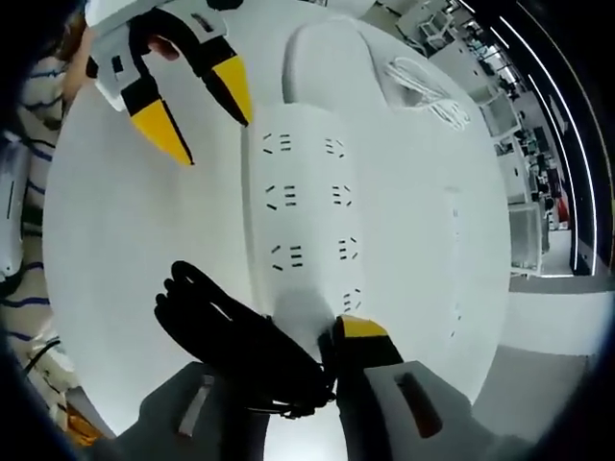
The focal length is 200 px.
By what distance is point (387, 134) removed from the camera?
0.759ft

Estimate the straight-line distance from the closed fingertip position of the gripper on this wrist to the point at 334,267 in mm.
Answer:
44

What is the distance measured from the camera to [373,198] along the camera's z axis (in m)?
0.21

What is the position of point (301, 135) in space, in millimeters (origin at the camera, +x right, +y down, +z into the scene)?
(-4, -79, 158)

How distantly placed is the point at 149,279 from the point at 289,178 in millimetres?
145

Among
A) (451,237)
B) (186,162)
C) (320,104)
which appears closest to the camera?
(186,162)

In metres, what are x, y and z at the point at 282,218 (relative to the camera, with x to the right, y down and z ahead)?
(-0.017, -0.009, 0.151)

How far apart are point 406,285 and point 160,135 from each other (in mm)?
279

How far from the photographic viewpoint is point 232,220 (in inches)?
6.31

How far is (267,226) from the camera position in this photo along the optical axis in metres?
0.15

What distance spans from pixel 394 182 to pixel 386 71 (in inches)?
8.48

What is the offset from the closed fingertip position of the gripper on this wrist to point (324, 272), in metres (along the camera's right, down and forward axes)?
(0.003, -0.022, 0.029)

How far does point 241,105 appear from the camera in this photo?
0.367 ft

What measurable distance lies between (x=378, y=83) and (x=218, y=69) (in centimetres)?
25.8

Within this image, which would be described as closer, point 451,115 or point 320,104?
point 320,104

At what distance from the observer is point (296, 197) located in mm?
154

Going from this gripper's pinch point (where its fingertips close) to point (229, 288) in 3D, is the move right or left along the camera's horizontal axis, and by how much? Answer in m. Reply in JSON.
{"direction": "left", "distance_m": 0.075}

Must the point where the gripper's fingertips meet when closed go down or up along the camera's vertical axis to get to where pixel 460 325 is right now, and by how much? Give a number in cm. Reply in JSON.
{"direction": "down", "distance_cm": 13.3}

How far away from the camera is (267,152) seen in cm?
15.1

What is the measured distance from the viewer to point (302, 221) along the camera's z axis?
154 millimetres

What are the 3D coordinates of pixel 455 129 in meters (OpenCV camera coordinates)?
(0.339, -0.228, 0.325)

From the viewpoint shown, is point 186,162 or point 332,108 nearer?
point 186,162

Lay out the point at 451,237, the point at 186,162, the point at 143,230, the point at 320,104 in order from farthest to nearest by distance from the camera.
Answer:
the point at 451,237
the point at 320,104
the point at 143,230
the point at 186,162

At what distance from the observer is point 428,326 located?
0.786 ft

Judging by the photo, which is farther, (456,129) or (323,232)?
(456,129)

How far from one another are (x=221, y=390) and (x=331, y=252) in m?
0.13

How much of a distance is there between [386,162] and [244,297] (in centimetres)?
21.5
